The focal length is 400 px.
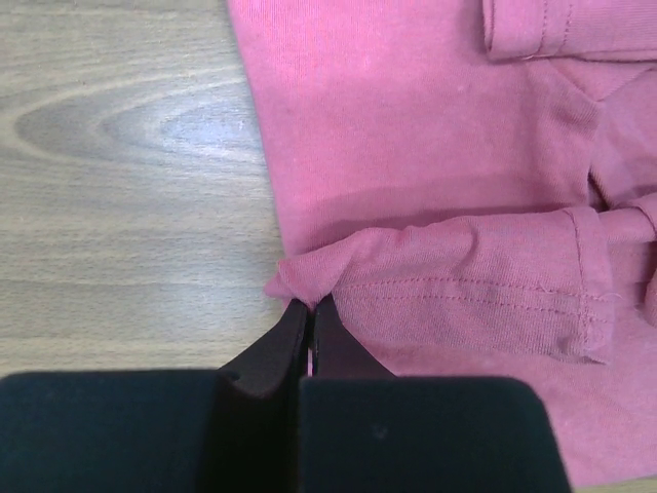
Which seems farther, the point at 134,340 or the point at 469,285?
the point at 134,340

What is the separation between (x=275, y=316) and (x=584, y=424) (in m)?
0.147

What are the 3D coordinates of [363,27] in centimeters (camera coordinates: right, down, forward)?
(1.2, -8.2, 14.6)

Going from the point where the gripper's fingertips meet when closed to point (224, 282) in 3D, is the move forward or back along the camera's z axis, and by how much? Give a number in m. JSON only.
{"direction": "forward", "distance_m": 0.025}

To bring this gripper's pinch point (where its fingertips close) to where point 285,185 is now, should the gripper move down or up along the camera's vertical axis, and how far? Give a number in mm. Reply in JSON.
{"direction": "up", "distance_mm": 43}

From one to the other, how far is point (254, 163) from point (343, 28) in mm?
60

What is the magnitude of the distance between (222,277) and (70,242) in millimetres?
65

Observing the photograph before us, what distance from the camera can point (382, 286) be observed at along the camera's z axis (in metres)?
0.148

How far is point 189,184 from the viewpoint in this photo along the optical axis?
0.535 ft

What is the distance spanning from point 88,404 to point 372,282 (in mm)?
121

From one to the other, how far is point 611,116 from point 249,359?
15.8 cm

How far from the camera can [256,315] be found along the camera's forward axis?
17.9 cm

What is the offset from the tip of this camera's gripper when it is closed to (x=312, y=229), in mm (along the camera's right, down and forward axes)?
(-2, -25, 13)

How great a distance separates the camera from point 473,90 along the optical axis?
0.152m

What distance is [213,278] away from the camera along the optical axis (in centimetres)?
17.4

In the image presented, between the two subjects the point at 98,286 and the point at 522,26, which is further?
the point at 98,286

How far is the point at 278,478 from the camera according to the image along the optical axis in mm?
66

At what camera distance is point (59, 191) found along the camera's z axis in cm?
16.3

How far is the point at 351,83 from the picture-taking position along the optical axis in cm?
15.1

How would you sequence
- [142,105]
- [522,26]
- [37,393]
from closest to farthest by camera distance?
[37,393] → [522,26] → [142,105]

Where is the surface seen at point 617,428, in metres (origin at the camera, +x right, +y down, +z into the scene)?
(0.129, 0.080, 0.179)

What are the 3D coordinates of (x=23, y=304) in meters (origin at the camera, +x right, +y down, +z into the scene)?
(-0.136, 0.023, 0.175)

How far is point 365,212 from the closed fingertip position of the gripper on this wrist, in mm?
40

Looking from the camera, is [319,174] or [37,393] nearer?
[37,393]

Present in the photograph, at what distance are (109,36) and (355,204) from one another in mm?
112

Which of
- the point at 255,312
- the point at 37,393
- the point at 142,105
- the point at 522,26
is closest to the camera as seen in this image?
the point at 37,393

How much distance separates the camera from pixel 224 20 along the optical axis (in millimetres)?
148
